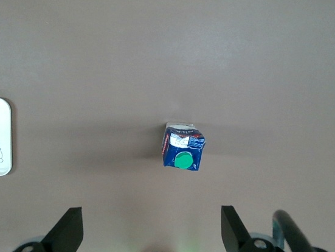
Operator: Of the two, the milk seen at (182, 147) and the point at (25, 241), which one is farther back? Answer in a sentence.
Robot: Depth comparison of the milk seen at (182, 147) and the point at (25, 241): the farther is the point at (25, 241).
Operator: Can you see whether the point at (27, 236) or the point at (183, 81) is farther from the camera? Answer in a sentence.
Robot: Of the point at (27, 236) and the point at (183, 81), the one farther from the camera is the point at (27, 236).
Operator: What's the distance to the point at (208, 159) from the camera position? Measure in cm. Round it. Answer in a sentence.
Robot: Measured from the camera, the point at (208, 159) is 64 cm away.
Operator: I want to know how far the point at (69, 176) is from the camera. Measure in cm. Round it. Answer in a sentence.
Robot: The z-distance from the camera to the point at (69, 176) is 66 cm.
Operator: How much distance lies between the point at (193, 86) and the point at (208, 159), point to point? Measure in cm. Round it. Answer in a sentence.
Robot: A string stretched from the point at (193, 86) to the point at (208, 159) would measure 20 cm.
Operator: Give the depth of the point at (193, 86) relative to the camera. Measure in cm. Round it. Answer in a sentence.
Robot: The estimated depth of the point at (193, 86) from the camera is 61 cm.
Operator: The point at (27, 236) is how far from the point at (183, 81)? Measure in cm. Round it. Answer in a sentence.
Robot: The point at (183, 81) and the point at (27, 236) sit about 65 cm from each other.
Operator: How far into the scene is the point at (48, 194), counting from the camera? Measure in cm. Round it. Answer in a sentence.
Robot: From where the picture was taken, the point at (48, 194) is about 67 cm away.
